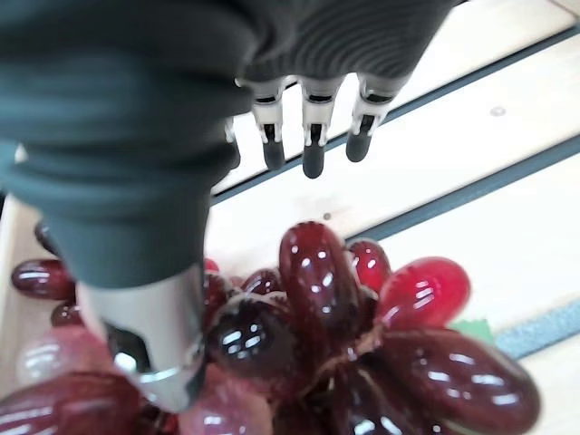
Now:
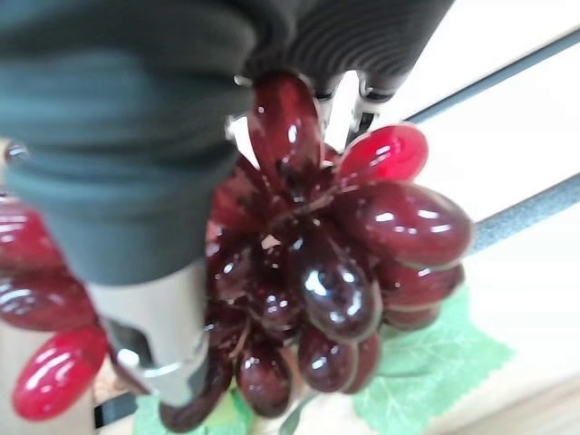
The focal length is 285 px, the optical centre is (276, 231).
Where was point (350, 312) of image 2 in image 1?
out of view
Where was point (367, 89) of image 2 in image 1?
on the gripper
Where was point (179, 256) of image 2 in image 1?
on the gripper
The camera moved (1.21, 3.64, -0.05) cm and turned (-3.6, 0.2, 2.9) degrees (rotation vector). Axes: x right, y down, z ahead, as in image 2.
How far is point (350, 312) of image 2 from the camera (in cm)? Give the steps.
Match in image 1: out of view, so can't triangulate
Estimated depth ≈ 7.0 cm
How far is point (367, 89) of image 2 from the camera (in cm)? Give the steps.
Match in image 1: it moves with the camera, so can't triangulate
Estimated depth ≈ 10.6 cm
